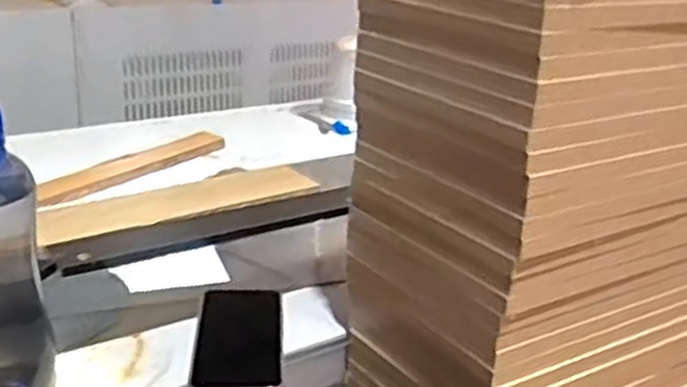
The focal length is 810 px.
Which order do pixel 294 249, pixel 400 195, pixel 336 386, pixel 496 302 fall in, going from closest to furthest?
pixel 496 302 → pixel 400 195 → pixel 336 386 → pixel 294 249

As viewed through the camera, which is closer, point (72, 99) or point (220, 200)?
point (220, 200)

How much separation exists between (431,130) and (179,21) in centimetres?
211.1

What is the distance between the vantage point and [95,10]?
246.0 cm

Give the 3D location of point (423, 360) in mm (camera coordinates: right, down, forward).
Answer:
(65, 134, 652)

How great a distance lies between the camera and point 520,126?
1.695 ft

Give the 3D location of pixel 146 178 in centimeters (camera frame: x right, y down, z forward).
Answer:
(-26.0, -2.0, 107.7)

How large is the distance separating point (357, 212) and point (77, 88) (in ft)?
6.661

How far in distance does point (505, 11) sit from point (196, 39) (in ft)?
7.287

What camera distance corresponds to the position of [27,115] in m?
2.474

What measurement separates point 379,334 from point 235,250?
274 mm

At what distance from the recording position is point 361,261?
2.300ft

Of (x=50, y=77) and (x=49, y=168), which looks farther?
(x=50, y=77)

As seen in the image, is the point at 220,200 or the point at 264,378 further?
the point at 220,200

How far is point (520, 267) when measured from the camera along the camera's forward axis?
21.61 inches

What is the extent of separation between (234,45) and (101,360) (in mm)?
2098

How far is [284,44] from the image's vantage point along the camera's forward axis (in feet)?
8.939

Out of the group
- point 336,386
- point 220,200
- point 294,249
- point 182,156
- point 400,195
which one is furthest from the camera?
point 182,156

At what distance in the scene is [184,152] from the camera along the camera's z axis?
46.74 inches

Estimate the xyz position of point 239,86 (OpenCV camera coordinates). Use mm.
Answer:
(-350, -358, 2749)

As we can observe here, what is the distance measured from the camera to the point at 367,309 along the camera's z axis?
71.0cm

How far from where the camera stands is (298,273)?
87.5 cm

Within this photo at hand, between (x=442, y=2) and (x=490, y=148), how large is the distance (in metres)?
0.109
